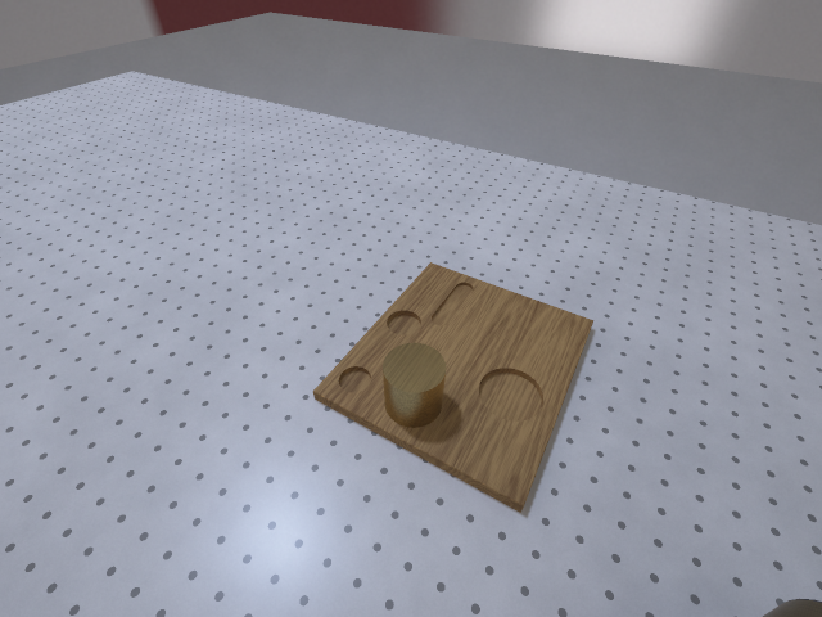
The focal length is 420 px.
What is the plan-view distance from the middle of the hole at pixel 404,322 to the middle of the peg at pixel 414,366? 3 in.
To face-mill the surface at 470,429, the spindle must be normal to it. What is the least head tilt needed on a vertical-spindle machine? 0 deg.
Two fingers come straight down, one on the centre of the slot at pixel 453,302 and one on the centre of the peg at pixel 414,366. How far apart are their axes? 4 in.
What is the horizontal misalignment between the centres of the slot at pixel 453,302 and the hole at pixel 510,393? 4 in.
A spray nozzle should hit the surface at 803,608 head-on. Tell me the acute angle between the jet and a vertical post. 69 deg.
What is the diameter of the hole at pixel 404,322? 1 in.
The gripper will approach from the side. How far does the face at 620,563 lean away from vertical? 90 deg.
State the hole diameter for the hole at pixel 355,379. 1 in.
